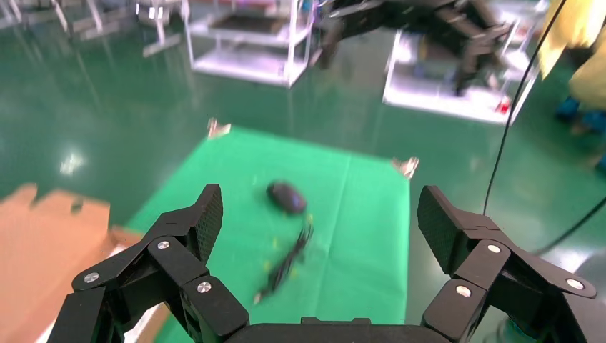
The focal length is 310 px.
How much distance separates the camera from the mouse, in inches? Just the number.
27
